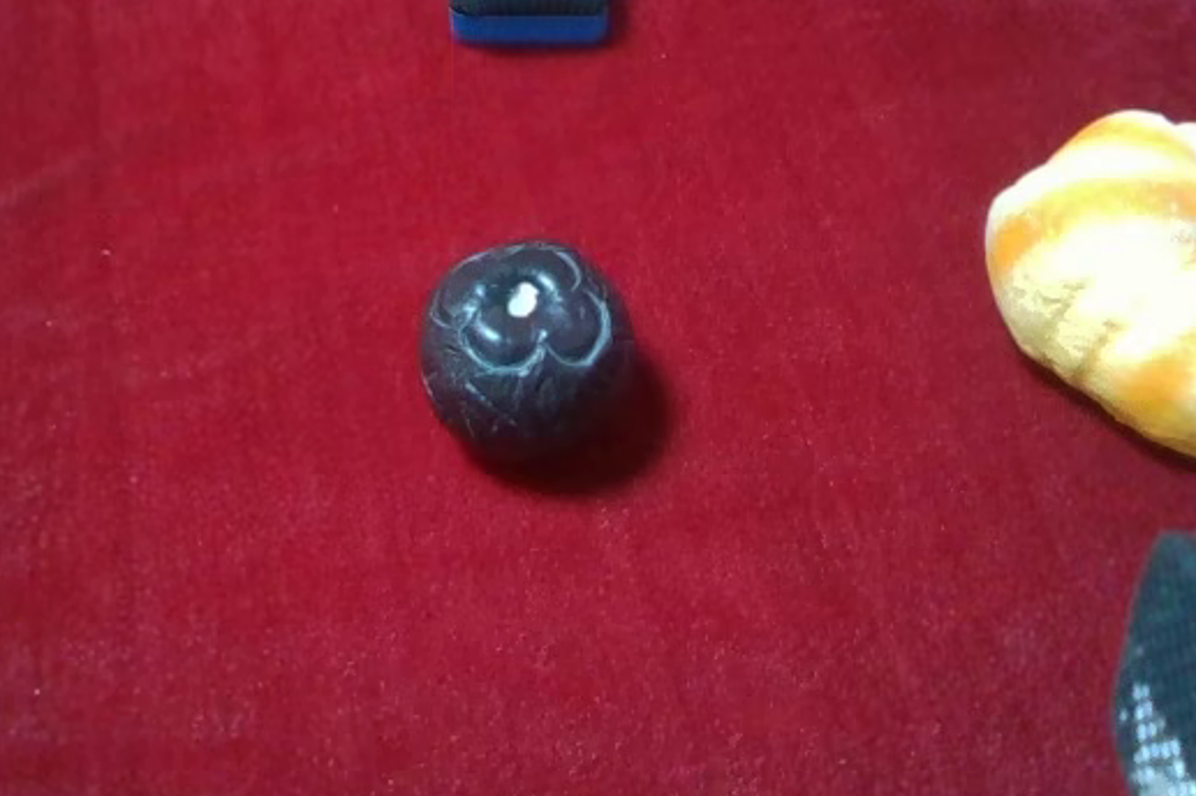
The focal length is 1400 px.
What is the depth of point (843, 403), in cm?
40.5
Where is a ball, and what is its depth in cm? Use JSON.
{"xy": [528, 355], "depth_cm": 36.0}
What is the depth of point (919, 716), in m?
0.358
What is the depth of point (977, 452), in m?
0.395
